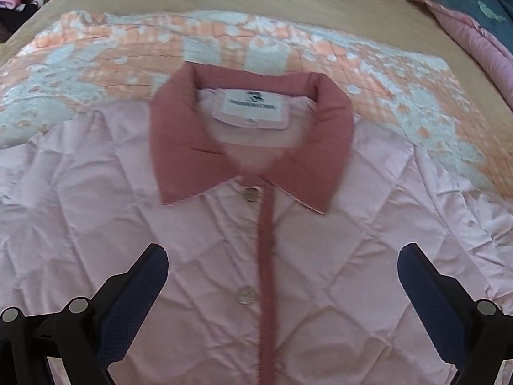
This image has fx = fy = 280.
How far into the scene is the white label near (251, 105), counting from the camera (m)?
0.32 metres
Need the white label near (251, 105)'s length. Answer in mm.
72 millimetres
